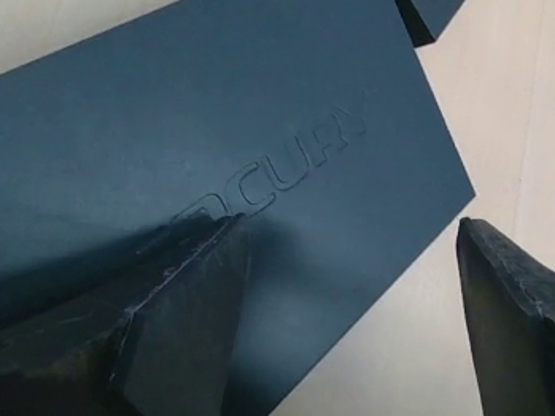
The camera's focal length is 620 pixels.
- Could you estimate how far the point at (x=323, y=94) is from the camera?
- The depth is 16.8 cm.
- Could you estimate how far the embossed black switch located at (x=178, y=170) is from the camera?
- The depth is 14.3 cm.
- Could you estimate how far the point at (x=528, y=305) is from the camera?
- The depth is 8.7 cm.
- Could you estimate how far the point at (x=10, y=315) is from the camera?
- The depth is 12.3 cm.
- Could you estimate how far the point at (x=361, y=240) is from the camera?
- The depth is 17.5 cm.
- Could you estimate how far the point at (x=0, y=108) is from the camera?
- The depth is 12.2 cm.
